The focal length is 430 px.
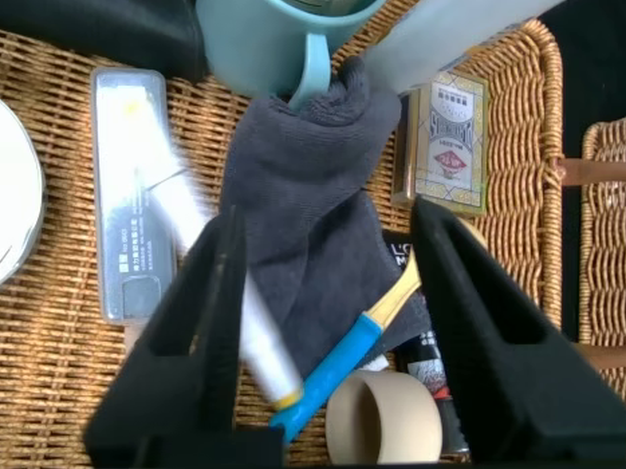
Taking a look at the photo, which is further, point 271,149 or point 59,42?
point 59,42

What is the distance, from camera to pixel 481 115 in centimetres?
30.0

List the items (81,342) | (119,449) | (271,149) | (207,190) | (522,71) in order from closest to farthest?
(119,449) → (271,149) → (81,342) → (207,190) → (522,71)

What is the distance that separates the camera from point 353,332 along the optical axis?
0.23 m

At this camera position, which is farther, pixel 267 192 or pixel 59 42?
pixel 59 42

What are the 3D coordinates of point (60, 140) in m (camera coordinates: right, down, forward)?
(-0.127, -0.048, 0.211)

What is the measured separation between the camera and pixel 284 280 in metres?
0.21

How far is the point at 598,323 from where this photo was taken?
0.34 metres

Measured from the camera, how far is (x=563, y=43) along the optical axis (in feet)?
1.28

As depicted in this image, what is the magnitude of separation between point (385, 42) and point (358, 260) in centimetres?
11.1

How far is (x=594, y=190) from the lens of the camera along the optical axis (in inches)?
14.44

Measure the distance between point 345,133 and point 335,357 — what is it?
113 mm

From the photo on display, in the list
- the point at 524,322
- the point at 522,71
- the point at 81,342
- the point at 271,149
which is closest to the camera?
the point at 524,322

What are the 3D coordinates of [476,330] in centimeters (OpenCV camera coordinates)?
(3.0, 1.8, 8.2)

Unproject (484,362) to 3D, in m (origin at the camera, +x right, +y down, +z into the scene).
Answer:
(0.030, 0.022, 0.077)

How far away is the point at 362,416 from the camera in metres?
0.22

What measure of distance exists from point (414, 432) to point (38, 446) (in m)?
0.17

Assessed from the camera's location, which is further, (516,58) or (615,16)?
(615,16)

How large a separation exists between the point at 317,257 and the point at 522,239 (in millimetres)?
133

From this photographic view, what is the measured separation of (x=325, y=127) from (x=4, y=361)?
0.582ft

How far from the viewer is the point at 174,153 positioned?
0.22 meters

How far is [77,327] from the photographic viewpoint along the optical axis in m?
0.20

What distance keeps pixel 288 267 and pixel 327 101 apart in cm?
8.0
